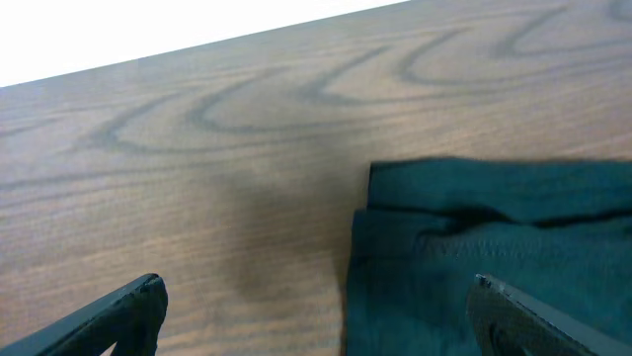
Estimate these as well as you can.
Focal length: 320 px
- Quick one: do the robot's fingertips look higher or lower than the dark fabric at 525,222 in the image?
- lower
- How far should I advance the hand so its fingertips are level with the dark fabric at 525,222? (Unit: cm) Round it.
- 13 centimeters
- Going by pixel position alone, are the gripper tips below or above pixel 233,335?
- above
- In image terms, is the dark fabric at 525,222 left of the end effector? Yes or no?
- no
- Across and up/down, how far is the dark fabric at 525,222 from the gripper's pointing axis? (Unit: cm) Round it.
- right by 15 centimeters, down by 6 centimeters
